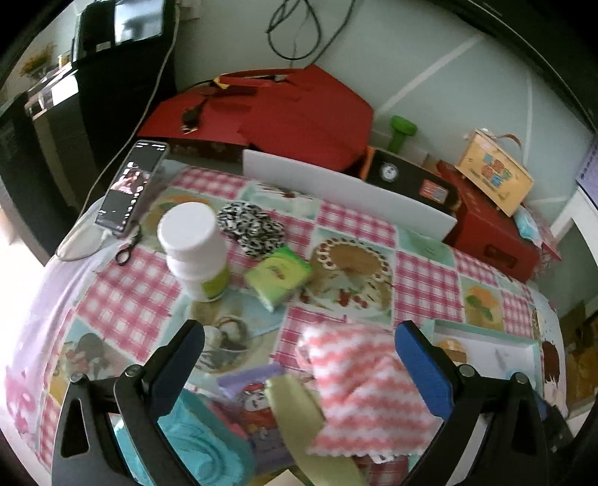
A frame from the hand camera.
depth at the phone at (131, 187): 0.267m
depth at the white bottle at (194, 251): 0.156m
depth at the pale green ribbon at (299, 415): 0.157m
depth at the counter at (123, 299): 0.206m
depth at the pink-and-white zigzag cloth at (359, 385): 0.155m
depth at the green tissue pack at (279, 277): 0.236m
